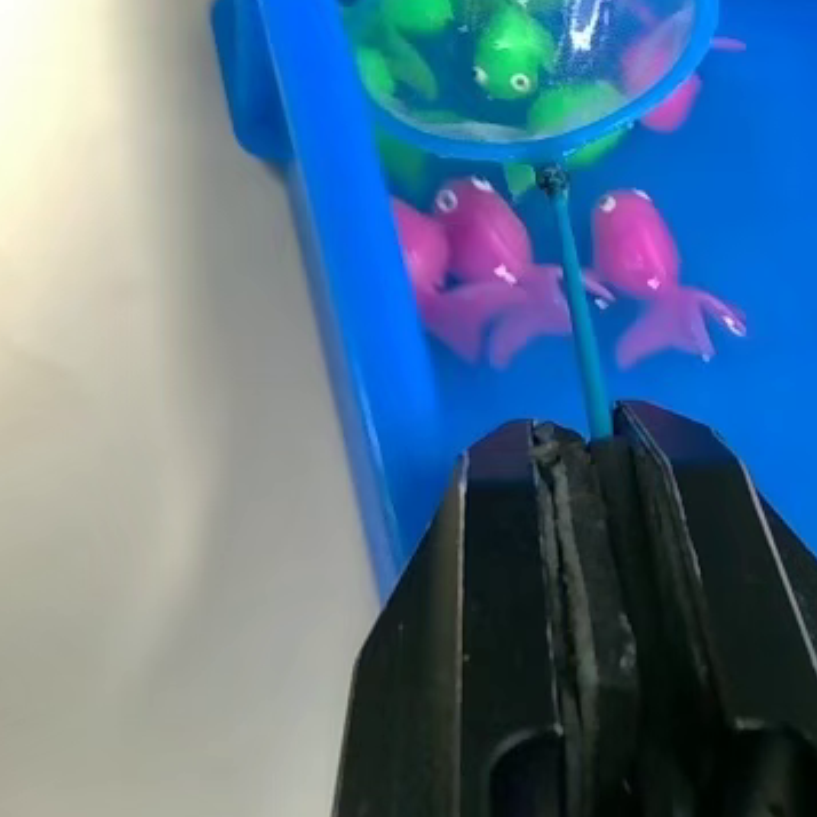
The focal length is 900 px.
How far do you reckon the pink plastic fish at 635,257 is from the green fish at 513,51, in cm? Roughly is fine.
5 cm or so.
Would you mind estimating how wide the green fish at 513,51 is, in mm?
Approximately 14 mm.
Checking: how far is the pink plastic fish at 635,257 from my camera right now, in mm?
The camera is 193 mm from the pink plastic fish at 635,257.
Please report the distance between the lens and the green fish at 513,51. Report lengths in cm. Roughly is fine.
Maybe 17 cm.
